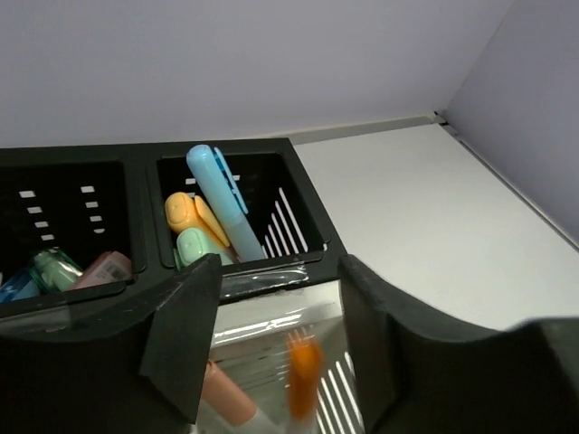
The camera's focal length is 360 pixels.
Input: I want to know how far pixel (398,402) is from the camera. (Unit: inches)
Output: 2.7 inches
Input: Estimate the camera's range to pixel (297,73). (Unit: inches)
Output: 16.9 inches
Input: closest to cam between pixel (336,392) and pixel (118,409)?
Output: Pixel (118,409)
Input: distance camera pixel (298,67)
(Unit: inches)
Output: 16.6 inches
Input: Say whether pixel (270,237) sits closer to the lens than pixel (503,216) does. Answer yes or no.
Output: Yes
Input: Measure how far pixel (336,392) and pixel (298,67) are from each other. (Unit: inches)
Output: 14.4 inches
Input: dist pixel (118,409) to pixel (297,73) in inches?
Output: 16.6 inches
